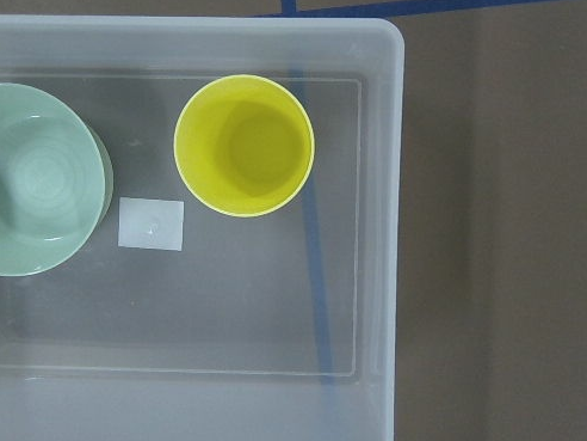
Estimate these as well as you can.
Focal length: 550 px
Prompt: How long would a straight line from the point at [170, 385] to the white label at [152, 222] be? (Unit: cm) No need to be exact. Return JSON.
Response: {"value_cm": 11}

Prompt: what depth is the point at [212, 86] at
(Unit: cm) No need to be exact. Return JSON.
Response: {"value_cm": 30}

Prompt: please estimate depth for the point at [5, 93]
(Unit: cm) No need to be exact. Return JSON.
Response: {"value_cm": 36}

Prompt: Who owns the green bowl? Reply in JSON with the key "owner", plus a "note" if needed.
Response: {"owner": null, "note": "The photo can't show who owns the bowl."}

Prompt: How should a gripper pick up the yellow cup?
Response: Grip it gently by the rim or sides so it isn't crushed or tipped.

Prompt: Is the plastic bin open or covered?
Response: Open, with no lid on

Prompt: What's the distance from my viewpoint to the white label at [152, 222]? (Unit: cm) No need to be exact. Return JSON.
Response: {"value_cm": 40}

